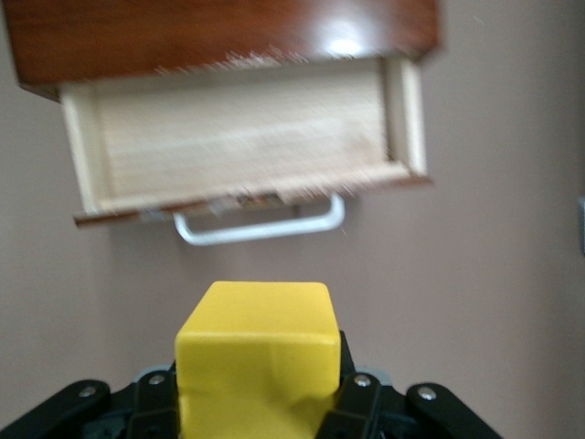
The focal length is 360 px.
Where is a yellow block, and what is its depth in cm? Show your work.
Pixel: (259, 345)
Endpoints: (176, 360), (339, 360)
Size in pixels = 339 − 176 = 163 px
Real size ≈ 5.1 cm
Distance from the camera = focal length × real size / size in pixels = 360 × 5.1 / 163 = 11.3 cm
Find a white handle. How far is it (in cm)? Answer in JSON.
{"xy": [325, 221], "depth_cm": 35.4}
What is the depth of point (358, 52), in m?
0.298
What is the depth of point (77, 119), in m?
0.329
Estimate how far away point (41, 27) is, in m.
0.275
